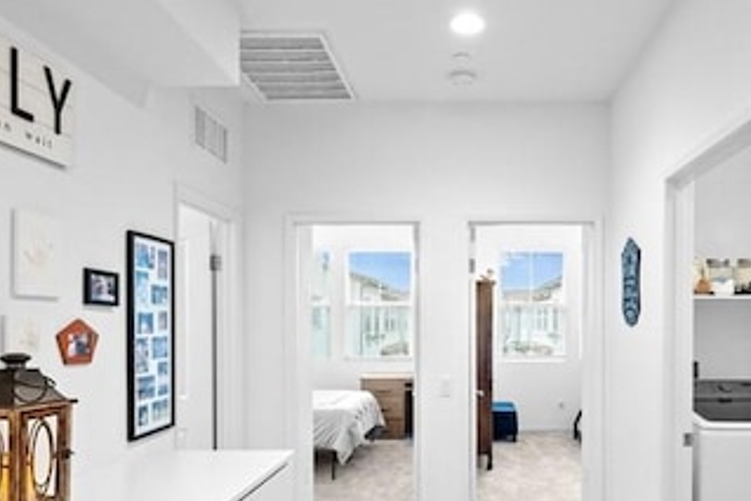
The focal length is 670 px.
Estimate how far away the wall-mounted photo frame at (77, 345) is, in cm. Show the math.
Opposite edges: (77, 318), (77, 366)
Physical size ≈ 16.2 cm
Apparent size = 366 − 318 = 48 px
Depth = focal length × physical size / apparent size = 670 × 16.2 / 48 = 226.1 cm
